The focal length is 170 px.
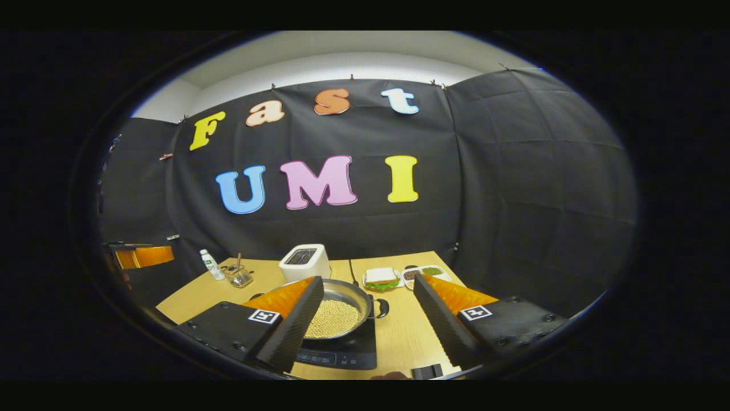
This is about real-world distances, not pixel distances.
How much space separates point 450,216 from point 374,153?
1.845 feet

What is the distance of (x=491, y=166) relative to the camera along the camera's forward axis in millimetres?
632

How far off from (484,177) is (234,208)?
1.379 metres

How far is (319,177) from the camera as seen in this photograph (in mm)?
775

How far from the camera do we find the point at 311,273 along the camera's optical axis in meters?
0.504

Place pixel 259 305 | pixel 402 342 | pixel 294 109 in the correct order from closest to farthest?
pixel 259 305, pixel 402 342, pixel 294 109

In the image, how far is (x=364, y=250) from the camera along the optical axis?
893mm

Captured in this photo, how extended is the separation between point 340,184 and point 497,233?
0.847 m

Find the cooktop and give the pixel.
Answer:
[342,355]

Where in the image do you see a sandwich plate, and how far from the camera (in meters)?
(381, 278), 0.548 meters

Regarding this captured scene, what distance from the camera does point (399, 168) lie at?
0.793 meters

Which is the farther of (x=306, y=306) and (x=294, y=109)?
(x=294, y=109)

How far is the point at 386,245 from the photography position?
896 mm

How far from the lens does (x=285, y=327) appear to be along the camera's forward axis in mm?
62

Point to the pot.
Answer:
[347, 297]

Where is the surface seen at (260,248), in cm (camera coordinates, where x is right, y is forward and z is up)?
(-60.8, 85.1, -18.9)

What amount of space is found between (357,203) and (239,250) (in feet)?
2.647

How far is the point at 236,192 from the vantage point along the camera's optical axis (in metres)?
0.739

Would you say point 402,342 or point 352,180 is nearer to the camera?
point 402,342

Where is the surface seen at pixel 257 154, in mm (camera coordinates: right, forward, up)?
(-568, 702, 387)
